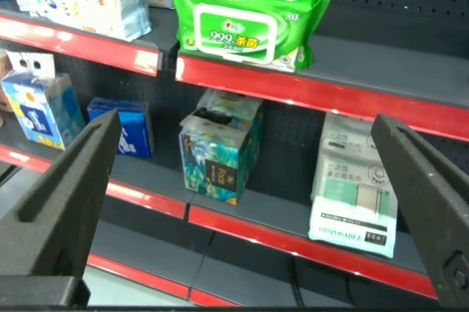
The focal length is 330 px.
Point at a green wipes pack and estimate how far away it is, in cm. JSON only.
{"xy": [244, 18], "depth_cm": 42.0}
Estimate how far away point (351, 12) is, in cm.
63.1
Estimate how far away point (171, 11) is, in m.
0.596
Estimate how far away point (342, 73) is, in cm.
46.4
